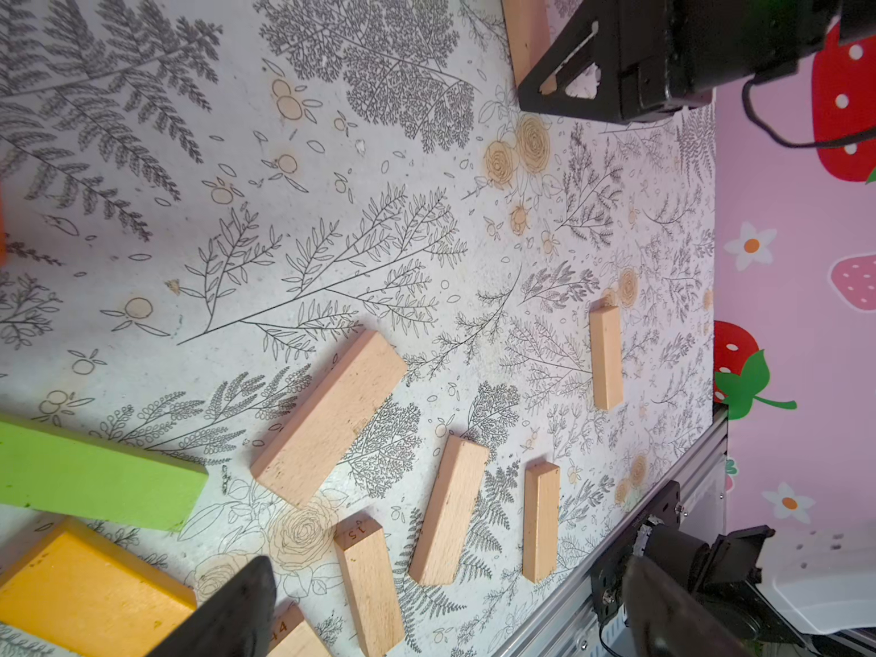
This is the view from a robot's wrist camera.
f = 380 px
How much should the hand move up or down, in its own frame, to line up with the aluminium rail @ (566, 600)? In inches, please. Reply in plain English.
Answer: Shift 11.1 in down.
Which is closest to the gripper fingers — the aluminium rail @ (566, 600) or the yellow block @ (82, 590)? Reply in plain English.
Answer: It's the yellow block that's closer.
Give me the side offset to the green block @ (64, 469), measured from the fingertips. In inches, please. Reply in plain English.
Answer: From here, 5.5 in left.
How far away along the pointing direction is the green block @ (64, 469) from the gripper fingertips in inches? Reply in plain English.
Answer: Estimated 1.6 in.
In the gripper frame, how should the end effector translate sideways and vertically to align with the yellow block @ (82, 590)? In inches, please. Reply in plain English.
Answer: You'd move 5.4 in left and 1.9 in down.
